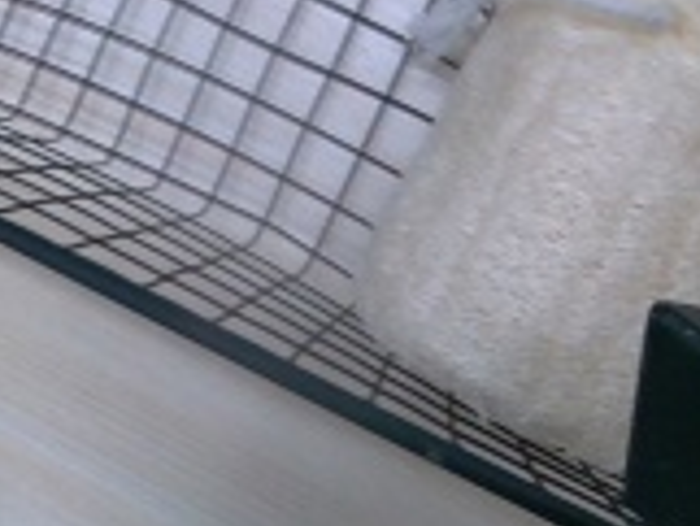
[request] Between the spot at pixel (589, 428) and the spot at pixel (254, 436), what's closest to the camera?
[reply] The spot at pixel (589, 428)
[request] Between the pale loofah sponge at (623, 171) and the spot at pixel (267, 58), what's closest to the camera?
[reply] The pale loofah sponge at (623, 171)
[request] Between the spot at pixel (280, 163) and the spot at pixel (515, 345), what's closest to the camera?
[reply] The spot at pixel (515, 345)
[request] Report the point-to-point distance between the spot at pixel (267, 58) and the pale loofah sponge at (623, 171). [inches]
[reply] 3.8 inches
